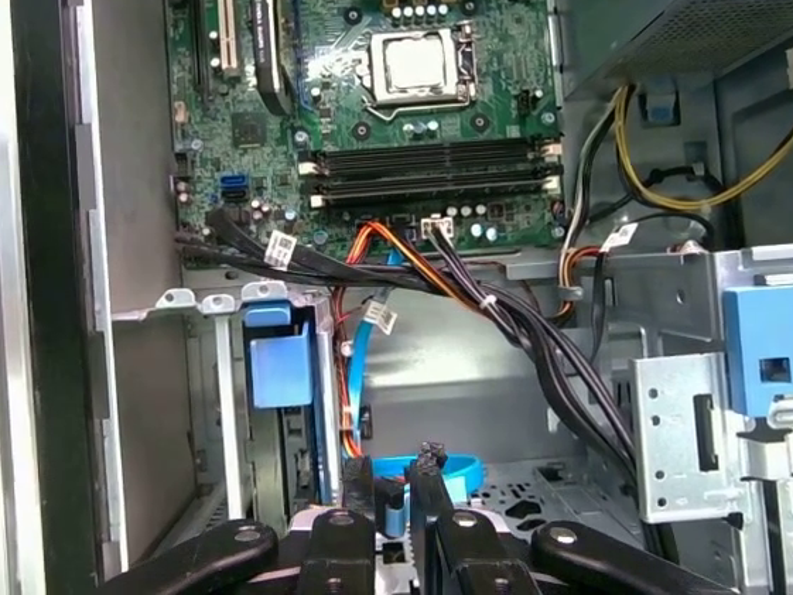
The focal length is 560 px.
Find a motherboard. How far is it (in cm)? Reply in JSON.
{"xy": [361, 61], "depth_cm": 35.6}
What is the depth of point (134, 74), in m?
0.300
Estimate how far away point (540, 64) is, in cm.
35.5
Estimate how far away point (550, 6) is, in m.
0.362
